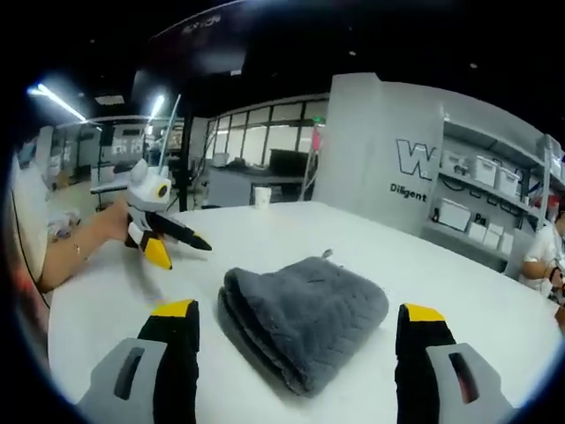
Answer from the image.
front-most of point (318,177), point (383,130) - Point (383,130)
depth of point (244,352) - 18 cm
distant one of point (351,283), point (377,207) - Point (377,207)
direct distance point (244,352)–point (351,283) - 17 cm
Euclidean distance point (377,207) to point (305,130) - 224 cm
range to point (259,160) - 448 cm
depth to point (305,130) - 358 cm
